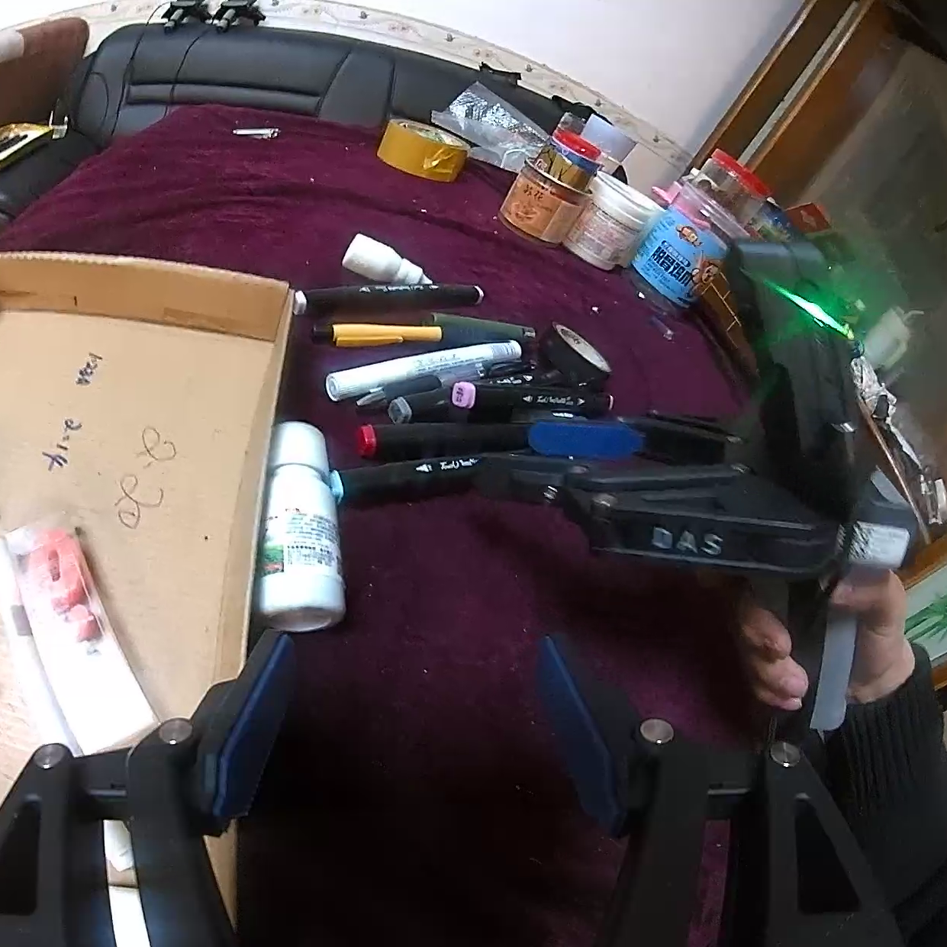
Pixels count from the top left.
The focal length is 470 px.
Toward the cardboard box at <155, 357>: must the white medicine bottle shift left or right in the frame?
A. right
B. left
B. left
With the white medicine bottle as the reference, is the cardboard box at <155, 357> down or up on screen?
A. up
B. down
A. up
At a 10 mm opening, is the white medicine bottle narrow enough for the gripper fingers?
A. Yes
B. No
B. No
